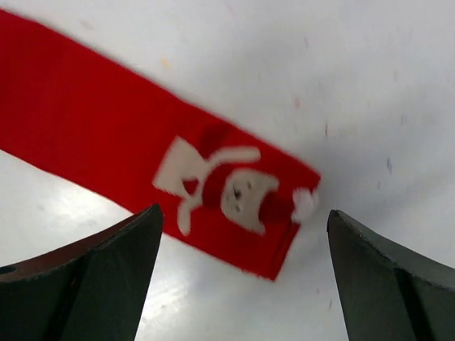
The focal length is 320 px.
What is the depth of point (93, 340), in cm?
8.9
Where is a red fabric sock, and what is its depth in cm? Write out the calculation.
Location: (81, 118)
Edges: (109, 198), (164, 89)
Span in pixels = √((164 - 109)² + (198 - 89)²) = 122 px
Actual span ≈ 8.2 cm
Depth = focal length · actual span / span in pixels = 320 · 8.2 / 122 = 21.5 cm
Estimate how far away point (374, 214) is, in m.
0.23
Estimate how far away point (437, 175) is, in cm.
23.4
